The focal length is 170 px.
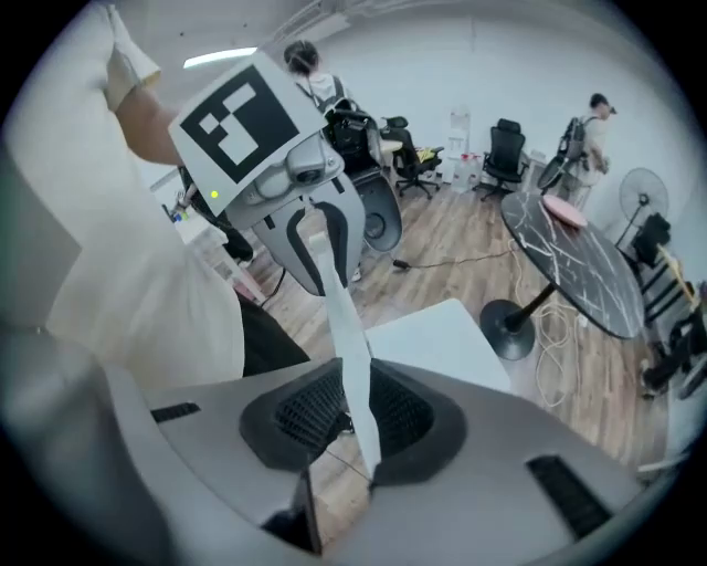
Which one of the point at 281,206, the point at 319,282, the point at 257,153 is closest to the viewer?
the point at 257,153

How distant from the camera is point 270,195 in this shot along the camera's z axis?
0.11 m

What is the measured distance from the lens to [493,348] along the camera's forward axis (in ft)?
2.67

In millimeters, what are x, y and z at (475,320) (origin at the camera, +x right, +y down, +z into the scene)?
(780, 254, 943)

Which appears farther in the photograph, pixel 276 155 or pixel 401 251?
pixel 401 251

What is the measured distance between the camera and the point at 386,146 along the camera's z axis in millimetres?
1371

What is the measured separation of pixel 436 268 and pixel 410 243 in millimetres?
359

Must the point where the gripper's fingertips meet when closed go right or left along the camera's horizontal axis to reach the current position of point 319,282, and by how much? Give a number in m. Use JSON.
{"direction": "left", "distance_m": 0.032}

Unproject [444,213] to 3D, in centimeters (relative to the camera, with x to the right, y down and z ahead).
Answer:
(102.4, -77.8, 172.7)

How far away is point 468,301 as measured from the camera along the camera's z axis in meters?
1.03

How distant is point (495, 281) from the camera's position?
42.58 inches

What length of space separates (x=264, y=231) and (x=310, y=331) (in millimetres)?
1045

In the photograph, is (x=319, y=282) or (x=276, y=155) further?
(x=319, y=282)

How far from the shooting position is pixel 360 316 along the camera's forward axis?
111.3cm

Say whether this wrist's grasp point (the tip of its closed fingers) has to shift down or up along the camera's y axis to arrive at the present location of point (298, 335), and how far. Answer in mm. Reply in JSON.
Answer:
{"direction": "down", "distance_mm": 317}

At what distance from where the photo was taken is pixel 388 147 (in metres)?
1.34

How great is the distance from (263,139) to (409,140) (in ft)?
6.53

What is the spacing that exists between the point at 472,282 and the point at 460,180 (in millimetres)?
1778

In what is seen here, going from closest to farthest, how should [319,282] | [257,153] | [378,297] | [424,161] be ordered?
[257,153] → [319,282] → [378,297] → [424,161]

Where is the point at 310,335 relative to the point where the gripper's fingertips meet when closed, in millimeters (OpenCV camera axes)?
(-292, 309, 957)

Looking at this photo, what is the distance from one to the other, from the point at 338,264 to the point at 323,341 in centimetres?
96.0

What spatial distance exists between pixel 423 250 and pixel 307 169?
57.66 inches

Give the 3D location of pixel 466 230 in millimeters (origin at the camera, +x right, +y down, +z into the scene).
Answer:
(1135, -520, 1496)

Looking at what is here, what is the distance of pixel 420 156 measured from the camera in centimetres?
175.3

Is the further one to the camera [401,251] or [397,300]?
[401,251]

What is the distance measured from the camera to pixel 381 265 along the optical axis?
53.72 inches

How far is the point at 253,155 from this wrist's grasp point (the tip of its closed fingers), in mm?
144
